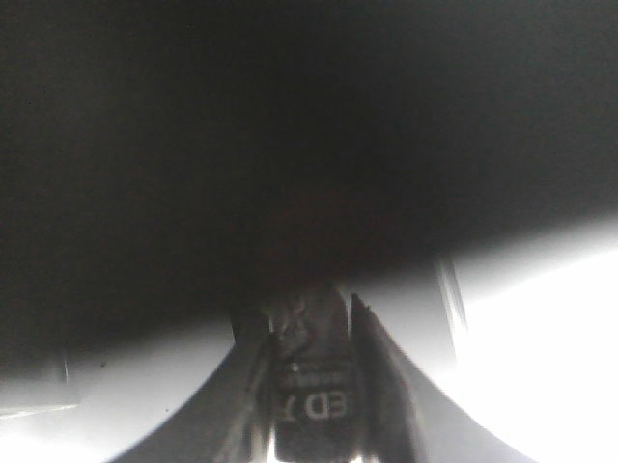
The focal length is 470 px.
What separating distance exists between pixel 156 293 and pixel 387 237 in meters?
0.090

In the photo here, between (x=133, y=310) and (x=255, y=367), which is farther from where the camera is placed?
(x=133, y=310)

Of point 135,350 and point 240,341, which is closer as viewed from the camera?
point 240,341

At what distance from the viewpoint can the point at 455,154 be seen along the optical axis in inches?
7.26

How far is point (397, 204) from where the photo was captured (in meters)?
0.183

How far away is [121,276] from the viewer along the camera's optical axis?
0.182 m

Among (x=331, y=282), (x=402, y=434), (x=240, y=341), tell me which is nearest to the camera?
(x=402, y=434)

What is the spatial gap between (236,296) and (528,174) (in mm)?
121

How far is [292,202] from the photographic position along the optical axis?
18.3cm

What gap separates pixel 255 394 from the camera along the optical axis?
0.268ft

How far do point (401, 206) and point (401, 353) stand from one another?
9.8cm

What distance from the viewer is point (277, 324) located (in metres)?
0.119

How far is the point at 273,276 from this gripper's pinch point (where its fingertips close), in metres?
0.065

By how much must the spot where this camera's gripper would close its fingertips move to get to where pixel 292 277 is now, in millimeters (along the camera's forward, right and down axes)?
(62, -8, -11)

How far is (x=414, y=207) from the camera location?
0.599 ft

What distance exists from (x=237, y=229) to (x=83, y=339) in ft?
0.233

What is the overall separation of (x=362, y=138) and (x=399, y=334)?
0.076m

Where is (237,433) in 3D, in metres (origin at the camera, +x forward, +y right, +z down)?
(0.070, -0.010, 0.031)

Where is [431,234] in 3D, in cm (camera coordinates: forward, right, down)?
(18.1, 4.8, 0.6)

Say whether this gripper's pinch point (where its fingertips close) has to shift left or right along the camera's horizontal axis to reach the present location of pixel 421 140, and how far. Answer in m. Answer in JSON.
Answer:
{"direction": "right", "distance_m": 0.042}

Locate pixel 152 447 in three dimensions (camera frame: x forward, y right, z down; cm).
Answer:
(6.5, -2.1, 3.1)

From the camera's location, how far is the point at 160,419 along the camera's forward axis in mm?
178

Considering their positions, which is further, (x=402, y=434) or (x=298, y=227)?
(x=298, y=227)

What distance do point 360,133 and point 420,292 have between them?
0.214 feet

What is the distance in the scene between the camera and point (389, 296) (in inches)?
7.03

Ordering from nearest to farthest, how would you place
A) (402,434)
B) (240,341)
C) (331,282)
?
(402,434) → (240,341) → (331,282)

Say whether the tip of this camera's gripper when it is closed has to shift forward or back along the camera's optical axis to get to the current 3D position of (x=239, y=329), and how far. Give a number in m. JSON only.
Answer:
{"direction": "forward", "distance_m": 0.061}
